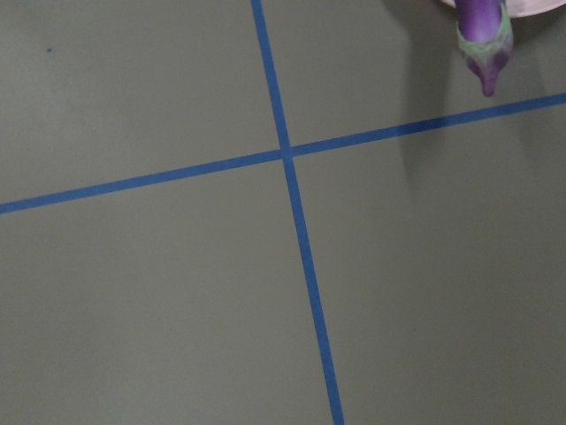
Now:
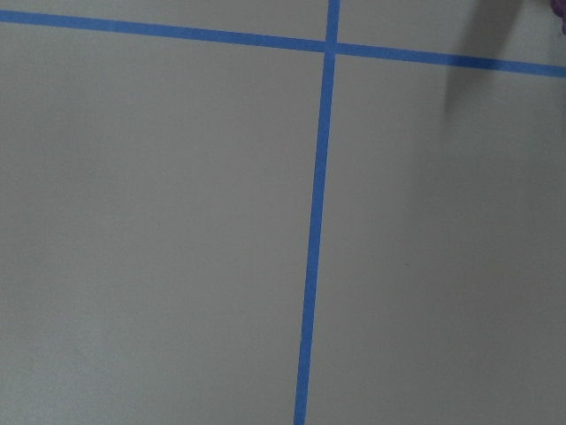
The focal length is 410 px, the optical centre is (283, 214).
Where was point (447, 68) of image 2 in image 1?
[398, 139]
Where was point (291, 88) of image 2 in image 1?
[261, 199]
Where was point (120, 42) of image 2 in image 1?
[108, 201]
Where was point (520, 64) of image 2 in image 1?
[466, 114]
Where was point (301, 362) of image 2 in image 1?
out of view
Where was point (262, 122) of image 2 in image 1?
[244, 235]
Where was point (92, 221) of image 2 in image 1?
[121, 362]
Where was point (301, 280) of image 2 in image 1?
[316, 370]
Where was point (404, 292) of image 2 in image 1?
[417, 358]
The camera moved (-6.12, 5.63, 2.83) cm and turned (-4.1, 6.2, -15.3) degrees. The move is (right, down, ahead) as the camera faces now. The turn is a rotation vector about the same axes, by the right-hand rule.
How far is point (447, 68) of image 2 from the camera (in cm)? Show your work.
In image 1: (398, 139)
Lens distortion: small
Without the rotation = (398, 139) rotated by (4.1, -6.2, 15.3) degrees = (372, 138)
Shift in x = 372 − 447 = -75 px
Pixels from centre = 372 − 283 = 89 px
Depth = (focal length × move right − pixels from centre × move ahead) / shift = (410 × (-6.12) − 89 × 2.83) / (-75) = (-2509.2 − 251.87) / (-75) = -2761.07 / (-75) = 36.8 cm
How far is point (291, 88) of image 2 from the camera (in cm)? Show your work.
In image 1: (261, 199)
Lens distortion: small
Without the rotation = (261, 199) rotated by (4.1, -6.2, 15.3) degrees = (225, 158)
Shift in y = 158 − 88 = 70 px
Pixels from centre = 158 − 214 = -56 px
Depth = (focal length × move down − pixels from centre × move ahead) / shift = (410 × 5.63 − (-56) × 2.83) / 70 = (2308.3 − (-158.48)) / 70 = 2466.78 / 70 = 35.2 cm
